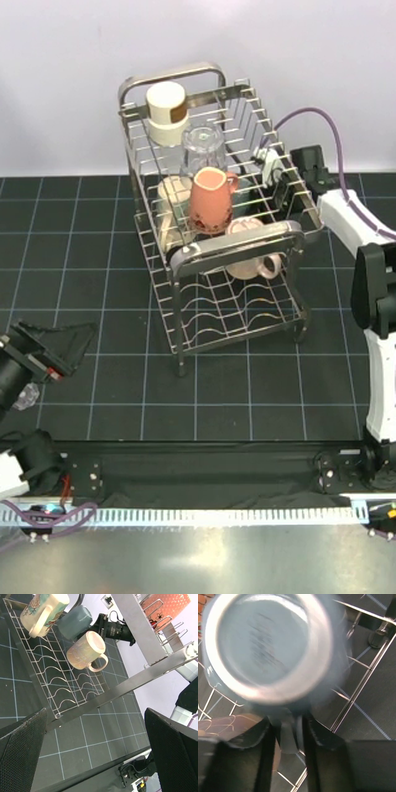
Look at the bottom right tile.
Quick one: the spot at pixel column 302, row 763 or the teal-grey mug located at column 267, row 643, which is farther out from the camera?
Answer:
spot at pixel column 302, row 763
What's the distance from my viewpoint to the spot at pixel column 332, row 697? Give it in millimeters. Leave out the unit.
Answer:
218
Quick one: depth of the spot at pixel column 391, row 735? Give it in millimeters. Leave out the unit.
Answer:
198
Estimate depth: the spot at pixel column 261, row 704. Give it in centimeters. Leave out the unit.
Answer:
9.4
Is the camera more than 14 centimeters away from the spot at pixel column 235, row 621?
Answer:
No.
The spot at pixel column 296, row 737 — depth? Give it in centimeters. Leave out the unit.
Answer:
13.2
